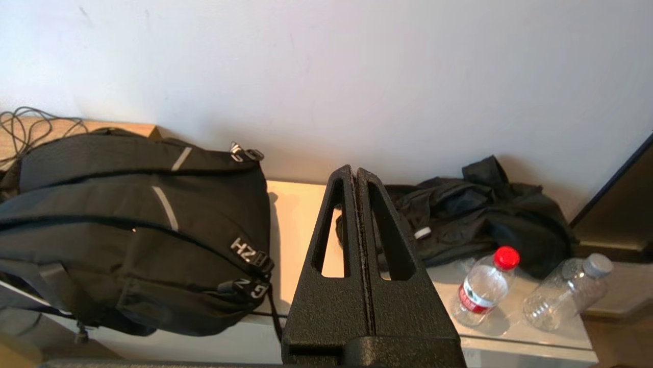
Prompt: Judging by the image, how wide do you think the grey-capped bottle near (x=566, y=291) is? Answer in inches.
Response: 3.2

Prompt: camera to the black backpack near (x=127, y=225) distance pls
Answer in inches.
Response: 18.3

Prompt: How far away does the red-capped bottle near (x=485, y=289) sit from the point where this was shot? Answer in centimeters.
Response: 52.5

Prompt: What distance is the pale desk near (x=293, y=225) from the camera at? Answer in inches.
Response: 29.9

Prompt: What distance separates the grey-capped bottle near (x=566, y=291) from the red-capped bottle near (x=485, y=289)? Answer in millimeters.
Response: 142

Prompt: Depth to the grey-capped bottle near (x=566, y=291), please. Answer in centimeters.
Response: 54.0

